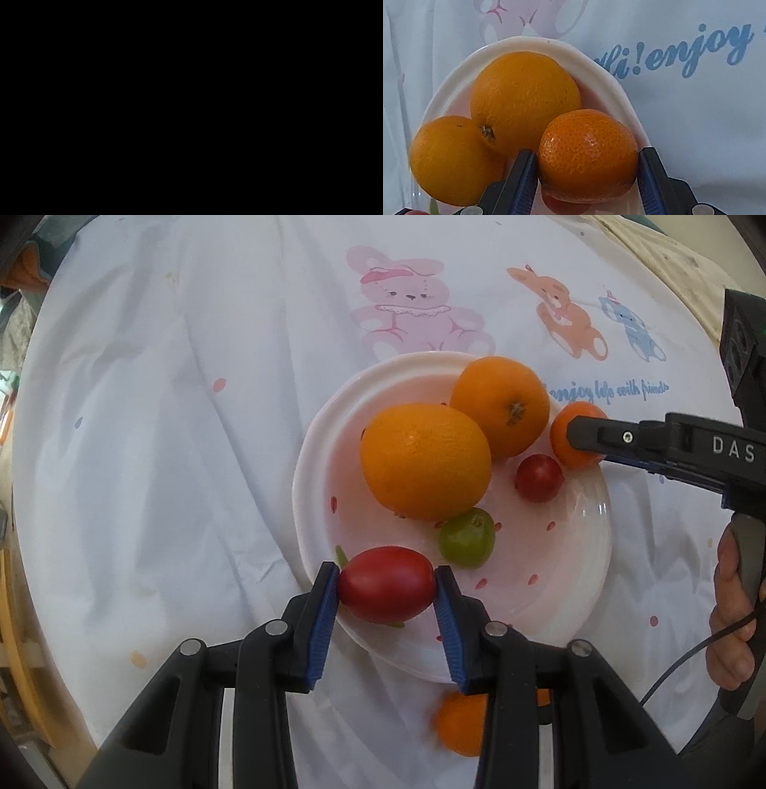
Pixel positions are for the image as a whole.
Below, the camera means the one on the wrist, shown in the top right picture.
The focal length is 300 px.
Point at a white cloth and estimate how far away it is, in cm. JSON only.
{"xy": [745, 98], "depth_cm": 12.7}
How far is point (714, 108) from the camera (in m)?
0.13
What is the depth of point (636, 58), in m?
0.16
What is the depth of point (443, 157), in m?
0.15
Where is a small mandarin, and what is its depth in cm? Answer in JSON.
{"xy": [587, 154], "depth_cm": 11.1}
